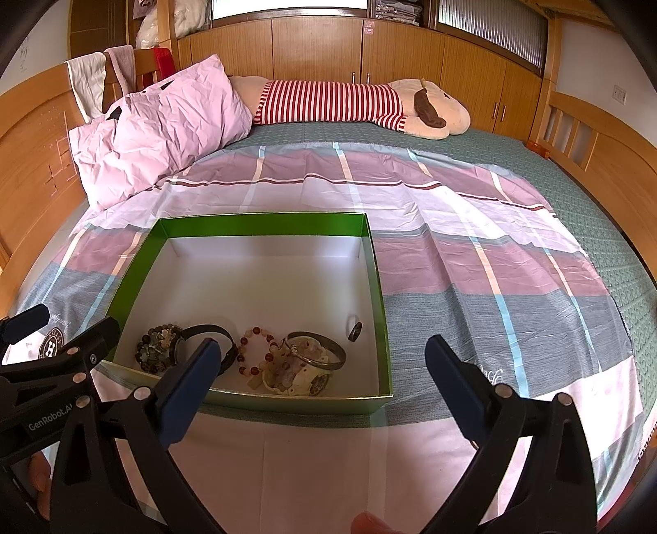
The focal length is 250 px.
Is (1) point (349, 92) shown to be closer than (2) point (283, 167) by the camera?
No

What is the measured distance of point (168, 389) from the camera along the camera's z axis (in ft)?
0.205

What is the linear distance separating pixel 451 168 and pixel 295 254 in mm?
490

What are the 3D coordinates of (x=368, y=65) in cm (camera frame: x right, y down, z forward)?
(19.1, -87.9, 82.5)

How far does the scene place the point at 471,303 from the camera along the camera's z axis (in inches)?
11.24

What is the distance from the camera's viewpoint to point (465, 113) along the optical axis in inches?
29.72

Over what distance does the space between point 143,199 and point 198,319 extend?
39.8 cm

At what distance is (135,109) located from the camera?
395 millimetres

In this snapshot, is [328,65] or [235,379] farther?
[328,65]

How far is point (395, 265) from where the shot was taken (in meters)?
0.331

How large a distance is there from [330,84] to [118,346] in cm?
99.0

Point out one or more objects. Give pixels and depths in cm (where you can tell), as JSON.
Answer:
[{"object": "black band", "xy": [205, 328]}, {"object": "striped plush toy", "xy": [349, 103], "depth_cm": 76.1}, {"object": "red bead bracelet", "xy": [255, 356]}, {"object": "small dark ring", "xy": [355, 331]}, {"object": "checked sheet", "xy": [472, 247], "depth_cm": 35.9}, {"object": "pink pillow", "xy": [164, 127], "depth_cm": 47.4}]

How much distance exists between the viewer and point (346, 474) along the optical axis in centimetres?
16.4

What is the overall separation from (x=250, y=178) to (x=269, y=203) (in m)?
0.114

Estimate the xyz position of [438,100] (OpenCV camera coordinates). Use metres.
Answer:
(0.419, -0.613, 0.705)

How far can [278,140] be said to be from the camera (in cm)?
66.6

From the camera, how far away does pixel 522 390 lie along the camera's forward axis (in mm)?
198

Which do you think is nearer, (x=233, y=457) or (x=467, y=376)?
(x=467, y=376)
